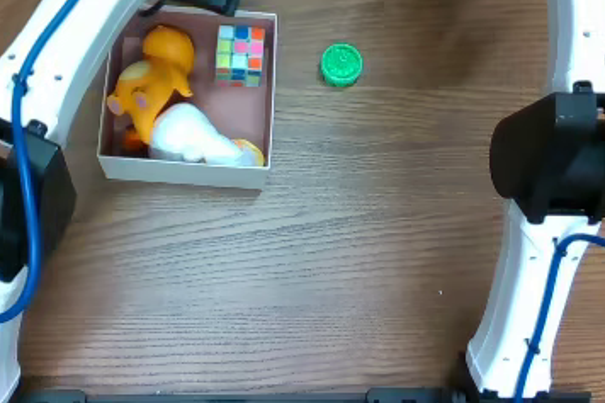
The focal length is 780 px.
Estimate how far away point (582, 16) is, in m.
0.541
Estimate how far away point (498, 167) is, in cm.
62.0
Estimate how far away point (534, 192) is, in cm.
58.4
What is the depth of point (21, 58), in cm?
50.3
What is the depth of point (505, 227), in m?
0.649
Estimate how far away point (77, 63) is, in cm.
51.2
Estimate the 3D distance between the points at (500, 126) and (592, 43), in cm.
10.6
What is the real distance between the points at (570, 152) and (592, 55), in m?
0.069
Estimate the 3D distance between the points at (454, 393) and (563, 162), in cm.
27.5
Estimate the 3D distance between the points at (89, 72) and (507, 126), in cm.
32.3
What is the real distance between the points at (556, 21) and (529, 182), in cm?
12.1
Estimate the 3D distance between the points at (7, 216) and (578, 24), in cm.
41.1
